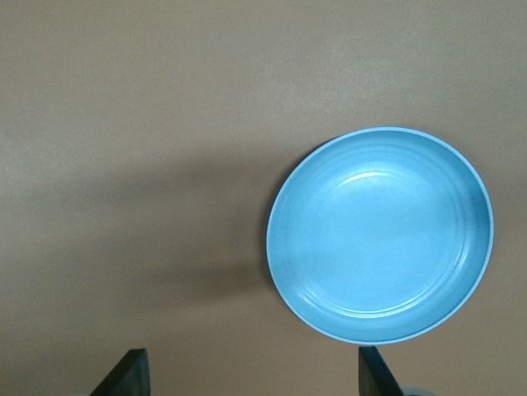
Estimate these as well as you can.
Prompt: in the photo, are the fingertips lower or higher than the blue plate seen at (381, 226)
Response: lower

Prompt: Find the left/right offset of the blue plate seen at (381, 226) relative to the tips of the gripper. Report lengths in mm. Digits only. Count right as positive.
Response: 107

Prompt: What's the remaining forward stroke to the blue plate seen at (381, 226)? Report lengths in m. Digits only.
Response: 0.168

